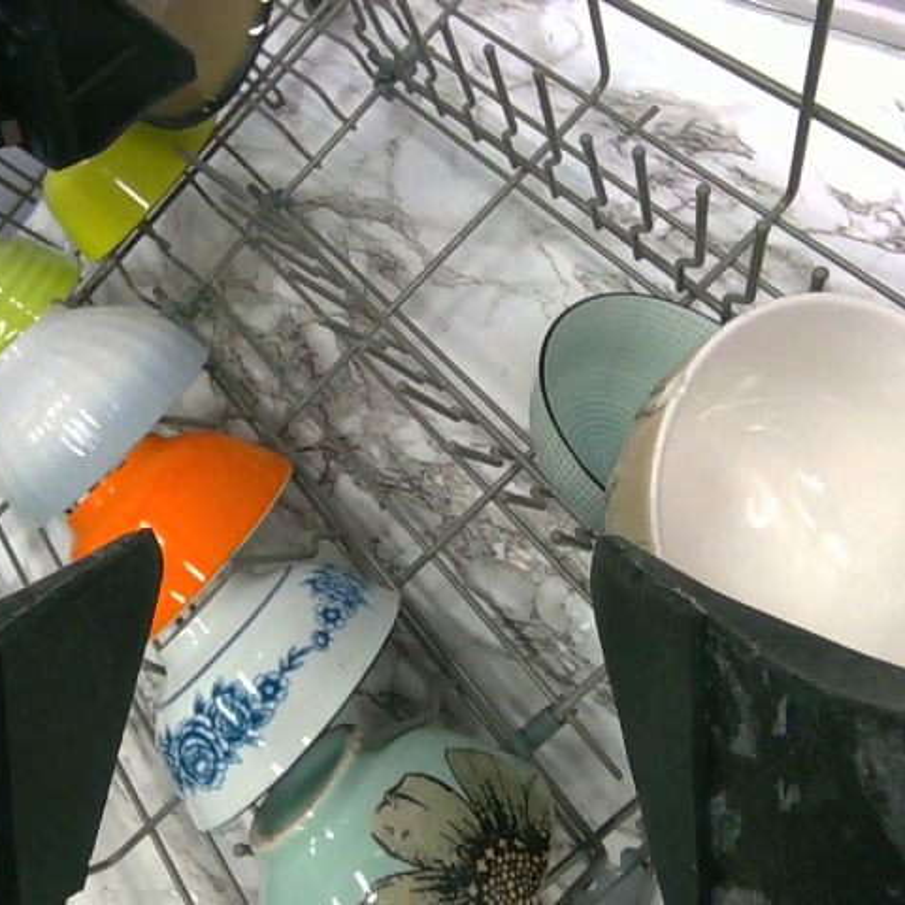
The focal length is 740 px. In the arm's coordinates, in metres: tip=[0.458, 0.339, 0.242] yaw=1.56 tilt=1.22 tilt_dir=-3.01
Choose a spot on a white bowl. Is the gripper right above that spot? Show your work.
White bowl: at (274, 655)
Going straight down, the gripper lands at: (565, 637)
Offset right in the image: about -0.081 m
Offset up in the image: about -0.011 m
Image right, in the arm's axes = (cos(yaw), sin(yaw)) = (cos(1.56), sin(1.56)) = (0.011, 1.000)
Image up, in the arm's axes = (-sin(yaw), cos(yaw)) = (-1.000, 0.011)
Move = offset right * image right + offset up * image up = -0.081 * (0.011, 1.000) + (-0.011) * (-1.000, 0.011) = (0.010, -0.081) m
Target = tip + move = (0.458, 0.339) + (0.010, -0.081) = (0.468, 0.258) m
Length of the move = sqrt(0.010^2 + (-0.081)^2) = 0.082 m
Lined up (within 0.02 m)? 0.082 >= 0.02, so no
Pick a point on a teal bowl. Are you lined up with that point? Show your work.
Teal bowl: at (609, 349)
Going straight down, the gripper lands at: (565, 637)
Offset right in the image: about 0.039 m
Offset up in the image: about 0.110 m
Image right, in the arm's axes = (cos(yaw), sin(yaw)) = (cos(1.56), sin(1.56)) = (0.011, 1.000)
Image up, in the arm's axes = (-sin(yaw), cos(yaw)) = (-1.000, 0.011)
Move = offset right * image right + offset up * image up = 0.039 * (0.011, 1.000) + 0.110 * (-1.000, 0.011) = (-0.110, 0.040) m
Target = tip + move = (0.458, 0.339) + (-0.110, 0.040) = (0.348, 0.379) m
Length of the move = sqrt((-0.110)^2 + 0.040^2) = 0.117 m
Lined up (within 0.02 m)? 0.117 >= 0.02, so no
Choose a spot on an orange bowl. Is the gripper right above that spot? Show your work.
Orange bowl: at (198, 489)
Going straight down, the gripper lands at: (565, 637)
Offset right in the image: about -0.124 m
Offset up in the image: about 0.057 m
Image right, in the arm's axes = (cos(yaw), sin(yaw)) = (cos(1.56), sin(1.56)) = (0.011, 1.000)
Image up, in the arm's axes = (-sin(yaw), cos(yaw)) = (-1.000, 0.011)
Move = offset right * image right + offset up * image up = -0.124 * (0.011, 1.000) + 0.057 * (-1.000, 0.011) = (-0.058, -0.123) m
Target = tip + move = (0.458, 0.339) + (-0.058, -0.123) = (0.400, 0.216) m
Length of the move = sqrt((-0.058)^2 + (-0.123)^2) = 0.136 m
Lined up (within 0.02 m)? 0.136 >= 0.02, so no
